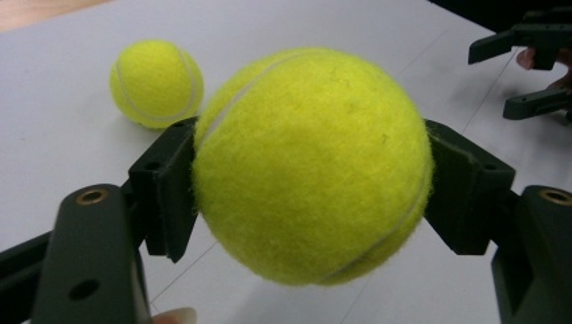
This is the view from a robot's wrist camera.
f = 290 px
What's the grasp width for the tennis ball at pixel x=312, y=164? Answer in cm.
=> 6.9 centimeters
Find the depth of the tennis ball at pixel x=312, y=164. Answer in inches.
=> 2.8 inches
